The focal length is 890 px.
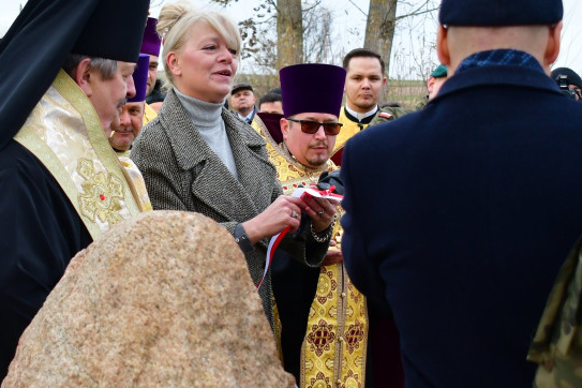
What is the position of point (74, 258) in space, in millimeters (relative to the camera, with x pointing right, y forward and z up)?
(-488, 1982, -146)

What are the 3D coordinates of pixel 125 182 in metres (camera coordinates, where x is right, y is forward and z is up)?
(-0.54, 2.90, 0.04)

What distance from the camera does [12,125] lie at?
2.60m

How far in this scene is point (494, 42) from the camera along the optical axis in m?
1.99

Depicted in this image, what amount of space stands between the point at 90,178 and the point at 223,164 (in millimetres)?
837

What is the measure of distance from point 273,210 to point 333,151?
4.42 ft

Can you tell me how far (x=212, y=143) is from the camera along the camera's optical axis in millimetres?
3583

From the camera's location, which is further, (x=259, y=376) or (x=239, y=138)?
(x=239, y=138)

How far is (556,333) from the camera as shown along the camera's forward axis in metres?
1.64

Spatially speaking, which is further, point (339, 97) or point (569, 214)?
point (339, 97)

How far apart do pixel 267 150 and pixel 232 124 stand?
10.4 inches

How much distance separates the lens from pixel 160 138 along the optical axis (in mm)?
3455

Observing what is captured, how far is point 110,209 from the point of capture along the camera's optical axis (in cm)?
276

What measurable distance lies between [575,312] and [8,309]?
1476 mm

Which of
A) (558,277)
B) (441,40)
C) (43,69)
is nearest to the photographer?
(558,277)

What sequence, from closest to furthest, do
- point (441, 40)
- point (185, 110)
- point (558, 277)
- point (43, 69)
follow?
1. point (558, 277)
2. point (441, 40)
3. point (43, 69)
4. point (185, 110)

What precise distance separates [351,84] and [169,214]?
5773 mm

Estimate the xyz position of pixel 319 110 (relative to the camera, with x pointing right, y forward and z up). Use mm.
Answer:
(125, 3992, 367)

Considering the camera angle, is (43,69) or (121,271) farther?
(43,69)

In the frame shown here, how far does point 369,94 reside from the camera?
758cm

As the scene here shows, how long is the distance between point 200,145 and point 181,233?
1.63 metres

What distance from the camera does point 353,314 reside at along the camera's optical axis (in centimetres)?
380

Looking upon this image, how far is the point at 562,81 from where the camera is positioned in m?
7.36
